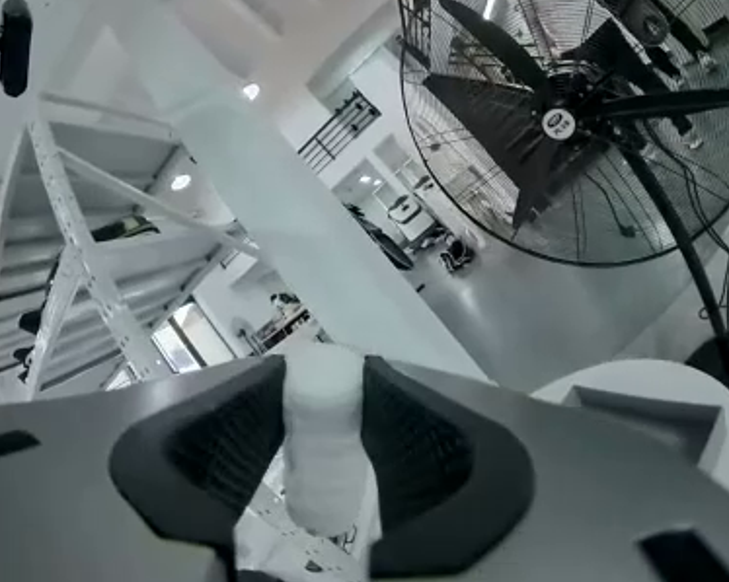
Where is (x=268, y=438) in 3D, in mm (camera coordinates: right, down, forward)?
(-34, 57, 107)

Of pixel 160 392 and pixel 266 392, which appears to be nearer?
pixel 160 392

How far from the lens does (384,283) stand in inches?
32.53

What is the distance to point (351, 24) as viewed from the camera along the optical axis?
4.445 m

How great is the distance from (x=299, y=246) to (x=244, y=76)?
6603 millimetres

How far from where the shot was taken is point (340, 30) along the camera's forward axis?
452.5 cm

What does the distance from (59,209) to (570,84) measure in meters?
1.009

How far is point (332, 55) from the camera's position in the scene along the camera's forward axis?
4.893 m

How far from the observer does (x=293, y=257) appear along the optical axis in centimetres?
78.6

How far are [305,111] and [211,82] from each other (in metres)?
6.019

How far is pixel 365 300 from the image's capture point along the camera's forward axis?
79.9 centimetres

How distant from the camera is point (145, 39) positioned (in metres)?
0.653

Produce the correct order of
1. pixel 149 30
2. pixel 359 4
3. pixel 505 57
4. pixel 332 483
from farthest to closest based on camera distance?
pixel 359 4, pixel 149 30, pixel 505 57, pixel 332 483

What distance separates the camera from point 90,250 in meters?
0.390

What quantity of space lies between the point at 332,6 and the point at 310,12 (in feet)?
1.625

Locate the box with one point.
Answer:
[650,417]

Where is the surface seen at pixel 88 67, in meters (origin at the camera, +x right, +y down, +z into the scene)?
(-1.349, -1.003, 0.769)

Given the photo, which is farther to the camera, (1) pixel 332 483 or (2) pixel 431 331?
(2) pixel 431 331
